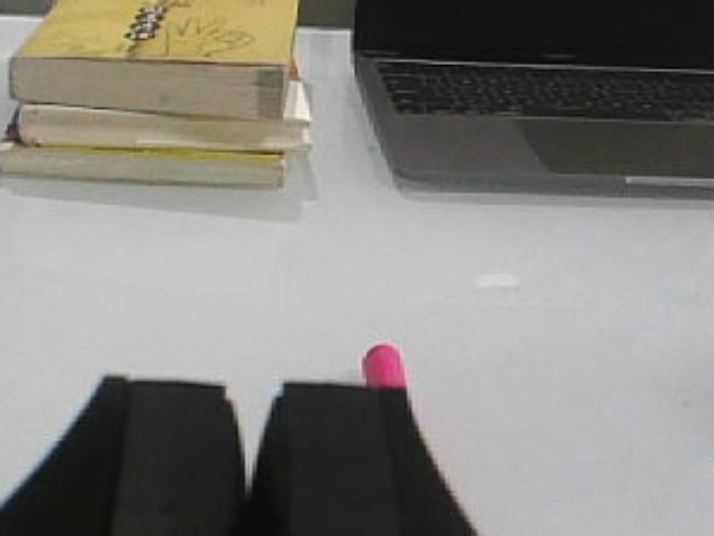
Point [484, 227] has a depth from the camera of 60.1 cm.
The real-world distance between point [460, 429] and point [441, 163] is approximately 23.9 cm.
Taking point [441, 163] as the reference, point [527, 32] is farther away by 17.8 cm.
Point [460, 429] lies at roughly 44.2 cm from the camera.
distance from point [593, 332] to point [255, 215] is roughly 17.7 cm
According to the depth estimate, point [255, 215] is 58.8 cm from the camera.
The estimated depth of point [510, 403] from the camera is 46.2 cm.
